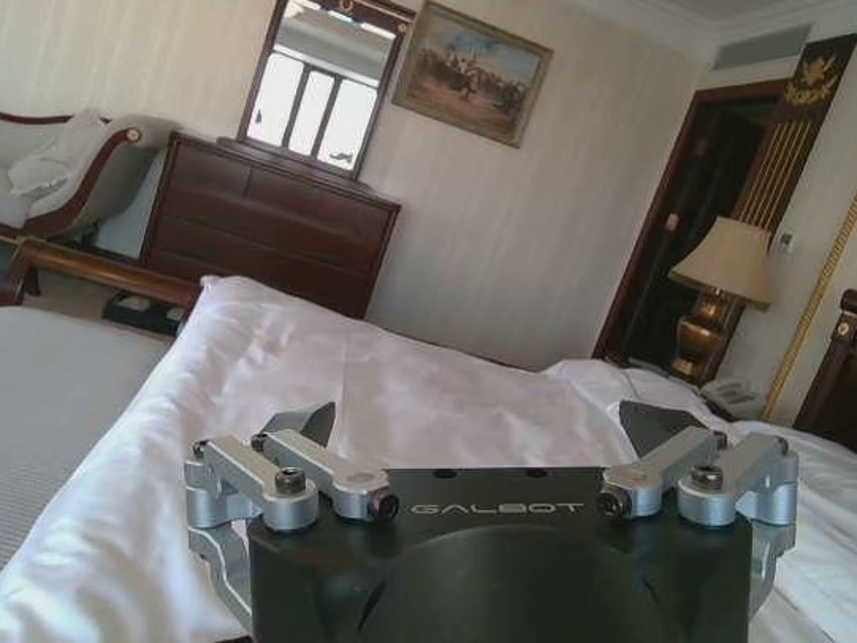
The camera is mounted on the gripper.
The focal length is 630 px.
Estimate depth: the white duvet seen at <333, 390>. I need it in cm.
119.5 centimeters.
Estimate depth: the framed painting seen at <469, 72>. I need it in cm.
361.3 centimeters.
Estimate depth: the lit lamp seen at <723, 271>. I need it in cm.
258.8 centimeters.
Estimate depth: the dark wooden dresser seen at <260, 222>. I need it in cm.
312.6 centimeters.
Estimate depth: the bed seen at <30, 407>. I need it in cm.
112.9 centimeters.
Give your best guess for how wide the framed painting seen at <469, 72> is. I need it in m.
0.806 meters.
